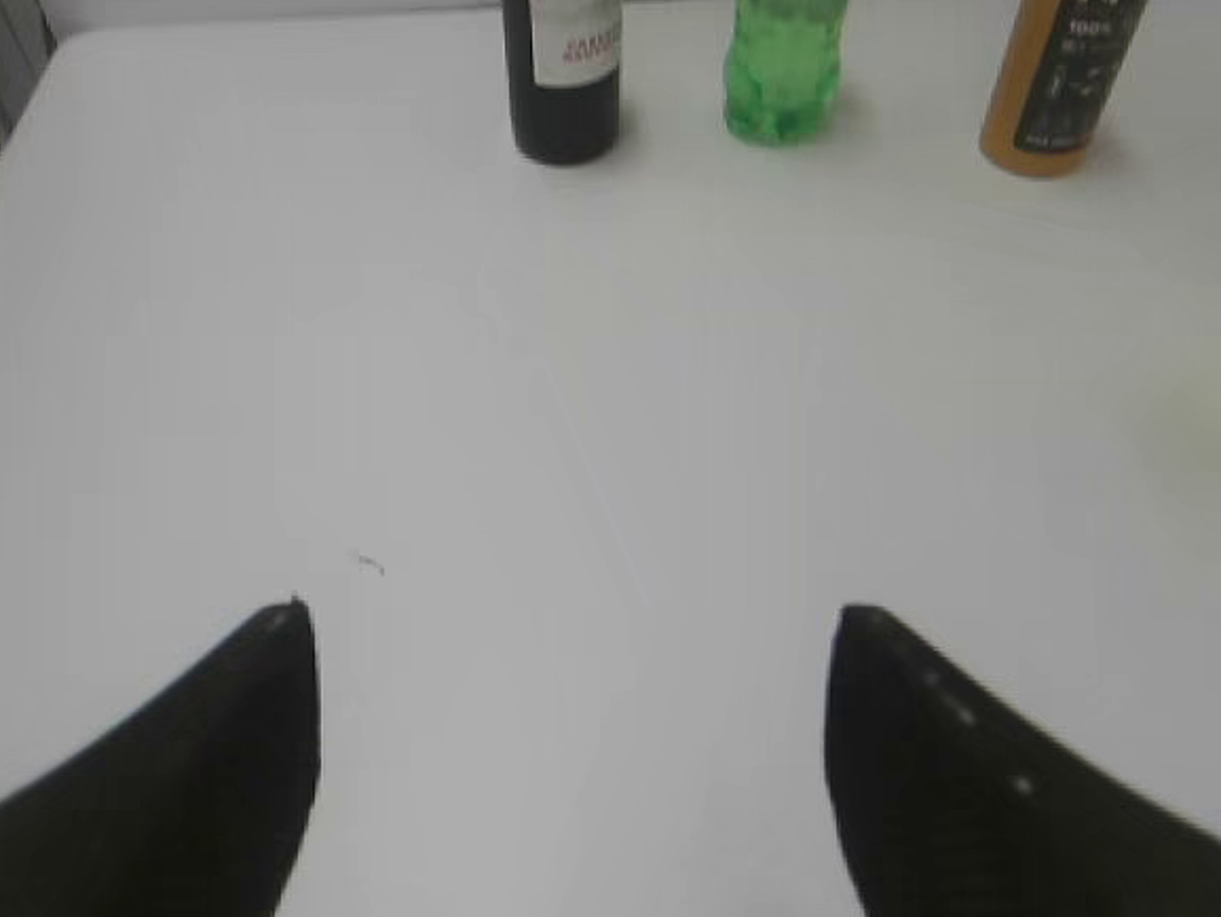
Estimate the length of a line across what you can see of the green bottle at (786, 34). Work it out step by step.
True span ~ 5.0 cm
Edges: (735, 29), (838, 40)
Apparent span = sqrt((838 - 735)**2 + (40 - 29)**2) = 104 px
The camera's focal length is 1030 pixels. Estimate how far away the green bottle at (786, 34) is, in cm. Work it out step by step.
Depth = focal length * true span / apparent span = 1030 * 5.0 / 104 = 49.5 cm
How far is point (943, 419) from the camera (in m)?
0.42
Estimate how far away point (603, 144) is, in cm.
53.6
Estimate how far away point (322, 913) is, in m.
0.31
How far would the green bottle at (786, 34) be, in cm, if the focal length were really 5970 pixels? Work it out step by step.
Depth = focal length * true span / apparent span = 5970 * 5.0 / 104 = 287.0 cm
